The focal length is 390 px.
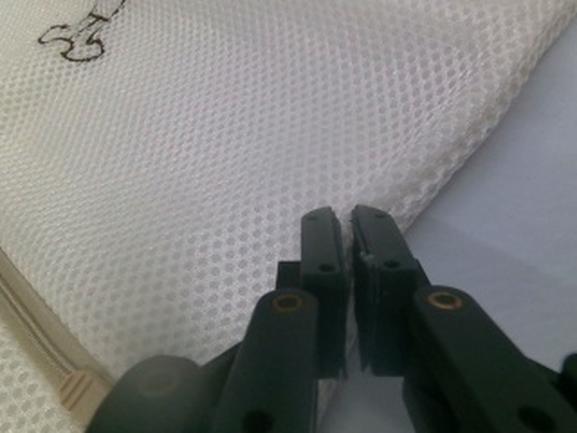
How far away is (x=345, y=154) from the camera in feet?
0.429

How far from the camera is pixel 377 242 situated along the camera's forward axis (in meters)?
0.084

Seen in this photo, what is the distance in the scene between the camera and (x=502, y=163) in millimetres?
125

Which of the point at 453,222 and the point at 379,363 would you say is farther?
the point at 453,222

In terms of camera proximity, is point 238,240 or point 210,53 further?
point 210,53

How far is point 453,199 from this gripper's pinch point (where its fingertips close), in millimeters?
39

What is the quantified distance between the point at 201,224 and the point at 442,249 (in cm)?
7.9

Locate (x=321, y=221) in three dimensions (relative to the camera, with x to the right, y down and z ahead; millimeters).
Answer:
(8, 1, 96)

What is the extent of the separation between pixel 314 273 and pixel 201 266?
0.178 feet

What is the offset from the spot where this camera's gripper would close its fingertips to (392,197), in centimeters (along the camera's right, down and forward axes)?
(1.5, -1.4, 0.0)

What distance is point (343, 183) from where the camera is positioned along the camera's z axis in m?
0.123

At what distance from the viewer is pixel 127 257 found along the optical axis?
130mm

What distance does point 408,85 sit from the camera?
14.0cm

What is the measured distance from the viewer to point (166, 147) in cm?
16.7

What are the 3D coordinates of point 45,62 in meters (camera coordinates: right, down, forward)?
(-0.128, -0.082, 0.212)

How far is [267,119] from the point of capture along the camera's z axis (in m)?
0.159

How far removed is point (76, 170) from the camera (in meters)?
0.173

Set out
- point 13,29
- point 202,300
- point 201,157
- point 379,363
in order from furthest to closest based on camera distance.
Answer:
point 13,29 > point 201,157 > point 202,300 > point 379,363

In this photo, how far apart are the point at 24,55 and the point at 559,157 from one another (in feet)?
0.858

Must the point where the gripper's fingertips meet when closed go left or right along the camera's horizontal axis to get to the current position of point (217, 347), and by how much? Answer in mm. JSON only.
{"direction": "left", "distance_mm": 33}

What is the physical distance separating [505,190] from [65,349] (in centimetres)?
14.3

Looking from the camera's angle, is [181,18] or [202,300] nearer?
[202,300]

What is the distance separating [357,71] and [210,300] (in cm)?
10.4

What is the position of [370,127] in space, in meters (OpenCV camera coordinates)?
(0.028, -0.031, 0.134)

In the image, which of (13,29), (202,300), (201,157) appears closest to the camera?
(202,300)

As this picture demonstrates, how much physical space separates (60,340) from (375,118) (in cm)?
12.1

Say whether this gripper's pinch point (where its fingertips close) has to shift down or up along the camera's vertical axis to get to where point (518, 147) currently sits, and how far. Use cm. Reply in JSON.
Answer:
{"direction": "up", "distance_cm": 3.2}
